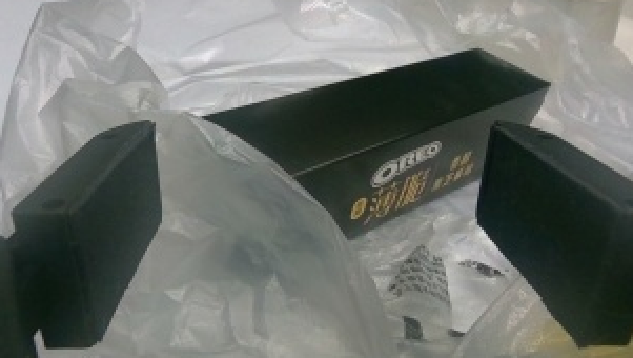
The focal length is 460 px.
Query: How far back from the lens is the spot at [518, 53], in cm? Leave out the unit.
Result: 29.3
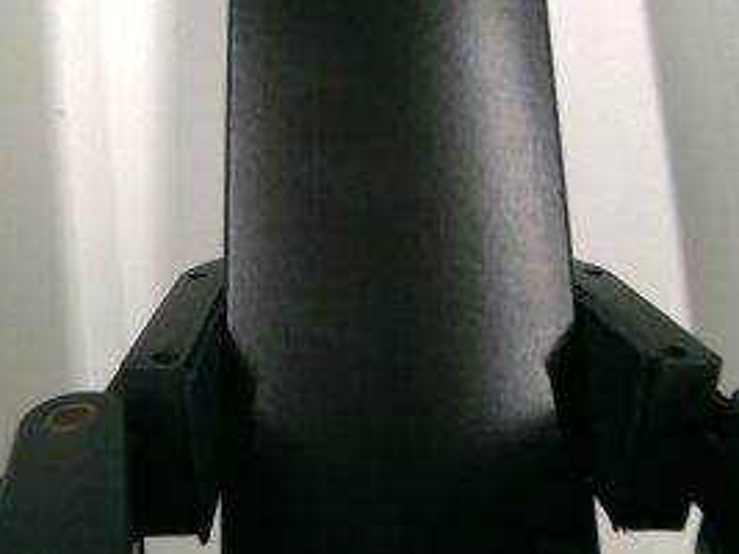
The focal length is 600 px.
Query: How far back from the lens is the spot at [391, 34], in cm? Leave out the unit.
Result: 8.3
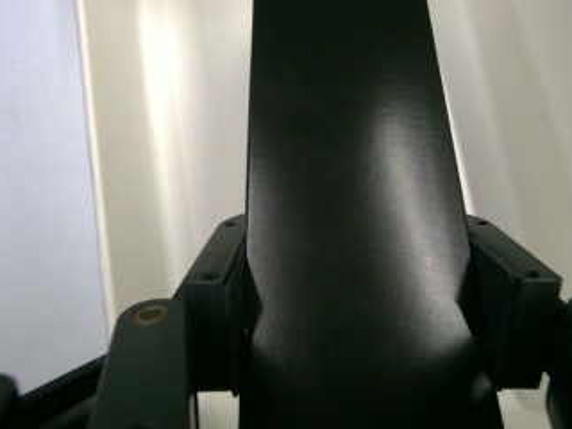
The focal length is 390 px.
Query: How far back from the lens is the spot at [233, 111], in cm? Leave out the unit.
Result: 20.5
